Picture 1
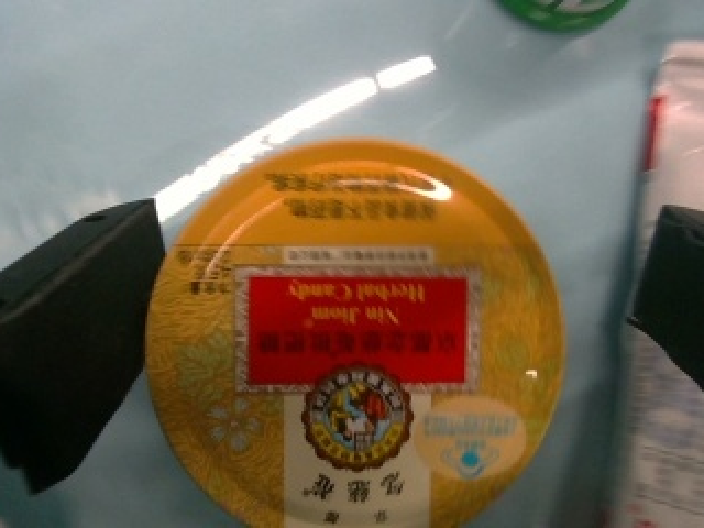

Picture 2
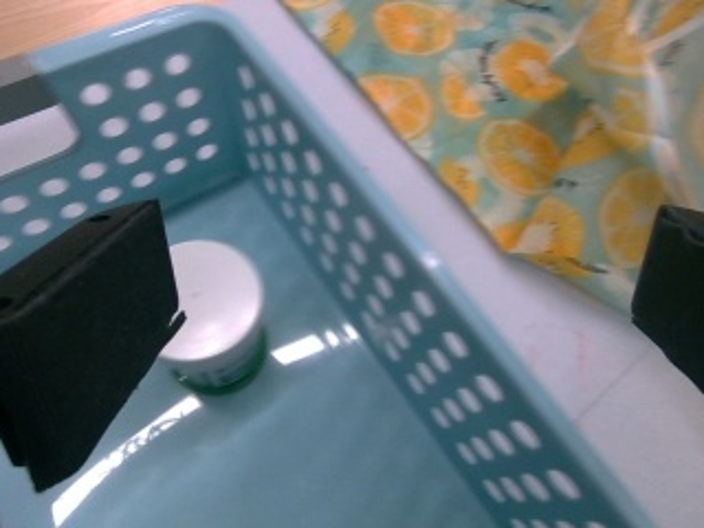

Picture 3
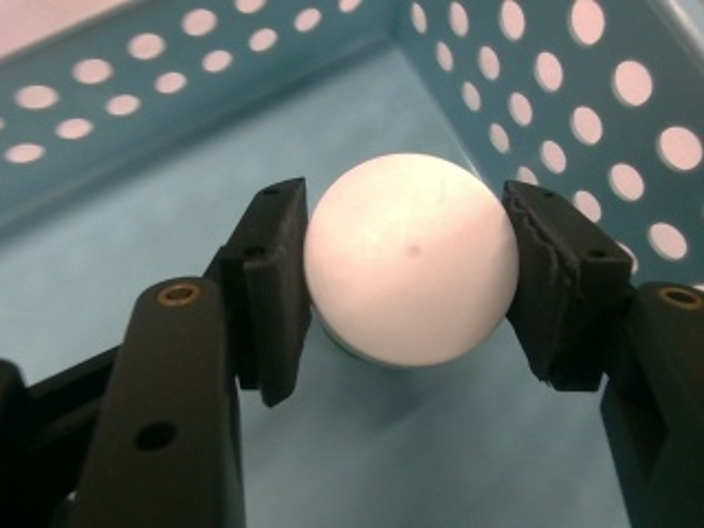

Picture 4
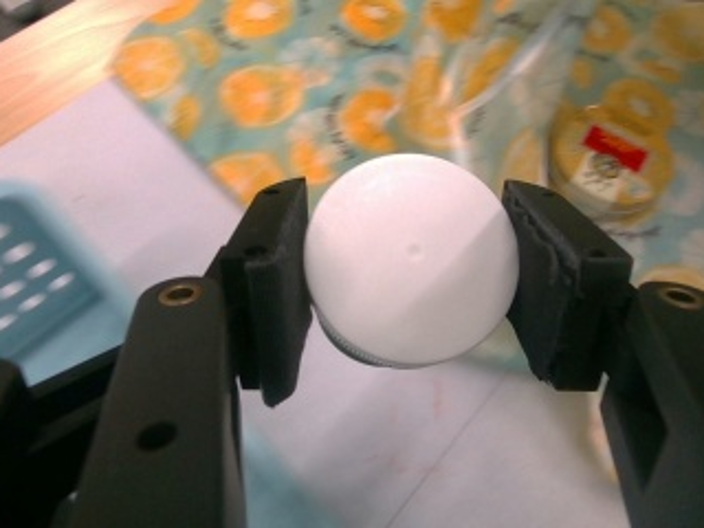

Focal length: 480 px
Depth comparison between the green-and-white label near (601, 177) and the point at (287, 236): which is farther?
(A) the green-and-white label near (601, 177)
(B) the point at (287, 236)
A
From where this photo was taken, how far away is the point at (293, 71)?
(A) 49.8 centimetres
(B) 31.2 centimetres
B
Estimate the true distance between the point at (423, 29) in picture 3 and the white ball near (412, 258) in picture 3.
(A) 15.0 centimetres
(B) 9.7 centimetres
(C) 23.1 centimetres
B
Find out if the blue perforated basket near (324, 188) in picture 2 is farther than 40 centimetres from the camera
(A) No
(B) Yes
A
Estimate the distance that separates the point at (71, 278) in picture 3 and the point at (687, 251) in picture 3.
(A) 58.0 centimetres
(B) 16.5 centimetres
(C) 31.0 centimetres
B
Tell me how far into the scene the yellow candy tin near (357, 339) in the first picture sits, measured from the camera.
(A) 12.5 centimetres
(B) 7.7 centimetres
B
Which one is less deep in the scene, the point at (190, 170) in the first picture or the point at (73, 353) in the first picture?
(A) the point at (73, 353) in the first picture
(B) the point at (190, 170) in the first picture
A
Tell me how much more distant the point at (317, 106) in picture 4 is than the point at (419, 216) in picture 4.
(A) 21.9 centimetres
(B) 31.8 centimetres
A
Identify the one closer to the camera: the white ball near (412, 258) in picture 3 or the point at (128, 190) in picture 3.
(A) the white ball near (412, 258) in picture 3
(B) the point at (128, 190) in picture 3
A
